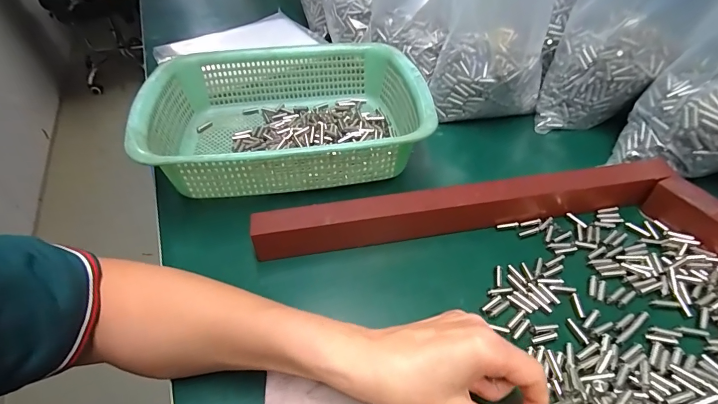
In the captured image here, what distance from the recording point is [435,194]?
0.35 metres

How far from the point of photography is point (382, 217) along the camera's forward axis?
334mm

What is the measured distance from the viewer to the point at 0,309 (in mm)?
196

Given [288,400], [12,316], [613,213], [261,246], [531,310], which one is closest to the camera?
[12,316]

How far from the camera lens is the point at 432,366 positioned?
0.21 meters

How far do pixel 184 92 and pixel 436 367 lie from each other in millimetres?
426

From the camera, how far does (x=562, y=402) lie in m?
0.25

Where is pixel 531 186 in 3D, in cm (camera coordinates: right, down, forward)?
(16.0, -1.4, 35.2)

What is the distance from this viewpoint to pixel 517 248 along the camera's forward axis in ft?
1.14

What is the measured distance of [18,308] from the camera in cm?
20.5

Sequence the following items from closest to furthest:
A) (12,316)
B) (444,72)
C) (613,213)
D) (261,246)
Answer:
1. (12,316)
2. (261,246)
3. (613,213)
4. (444,72)

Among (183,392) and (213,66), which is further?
(213,66)

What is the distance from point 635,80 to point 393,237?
323 millimetres

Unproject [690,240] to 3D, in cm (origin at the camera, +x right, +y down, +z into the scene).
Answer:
(29.0, 3.4, 33.2)

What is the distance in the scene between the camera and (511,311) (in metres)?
0.30

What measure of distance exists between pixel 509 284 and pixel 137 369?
0.29 meters

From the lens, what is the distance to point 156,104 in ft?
1.36

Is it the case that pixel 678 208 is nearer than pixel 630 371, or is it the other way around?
pixel 630 371

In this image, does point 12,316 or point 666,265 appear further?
point 666,265

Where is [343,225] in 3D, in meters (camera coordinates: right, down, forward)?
(-0.013, 0.020, 0.330)

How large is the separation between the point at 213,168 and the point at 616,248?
373 mm

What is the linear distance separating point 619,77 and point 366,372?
0.42 metres

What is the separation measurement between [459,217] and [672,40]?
31.9cm
